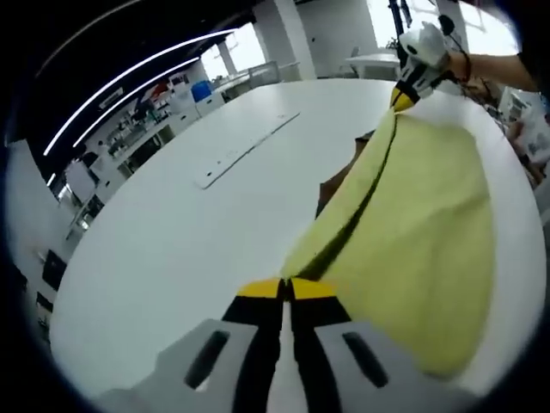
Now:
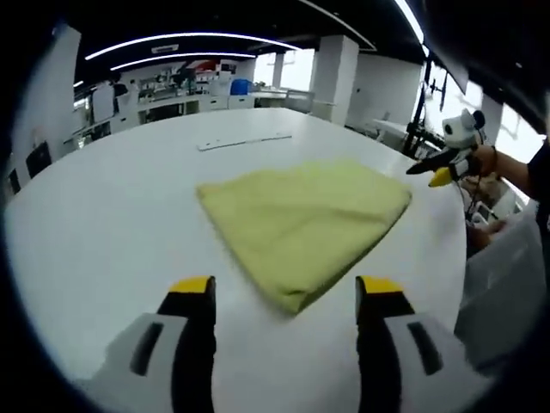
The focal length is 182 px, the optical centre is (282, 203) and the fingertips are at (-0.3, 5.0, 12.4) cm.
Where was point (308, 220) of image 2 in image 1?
[439, 245]
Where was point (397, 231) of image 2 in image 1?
[496, 192]
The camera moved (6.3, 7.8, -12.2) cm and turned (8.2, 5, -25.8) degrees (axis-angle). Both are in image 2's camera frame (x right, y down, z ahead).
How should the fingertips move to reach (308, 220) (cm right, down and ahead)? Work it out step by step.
Same point in image 1: (439, 245)
Lens distortion: too large to triangulate
Depth by eye ≈ 23.7 cm
Right of the camera = (x − centre x) × depth ÷ focal length = (308 − 282) × 23.7 ÷ 182 = 3.4 cm
Down from the camera = (y − centre y) × depth ÷ focal length = (220 − 203) × 23.7 ÷ 182 = 2.2 cm
Offset = (right, down, depth) − fingertips = (3.4, 2.2, 23.7) − (-0.3, 5.0, 12.4) = (3.7, -2.8, 11.3) cm
Between the fingers? no
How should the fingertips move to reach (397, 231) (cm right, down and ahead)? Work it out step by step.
Same point in image 1: (496, 192)
Lens distortion: too large to triangulate
Depth by eye ≈ 24.1 cm
Right of the camera ≈ 17.9 cm
Down from the camera ≈ 4.4 cm
Offset = (right, down, depth) − fingertips = (17.9, 4.4, 24.1) − (-0.3, 5.0, 12.4) = (18.2, -0.6, 11.7) cm
Between the fingers? no
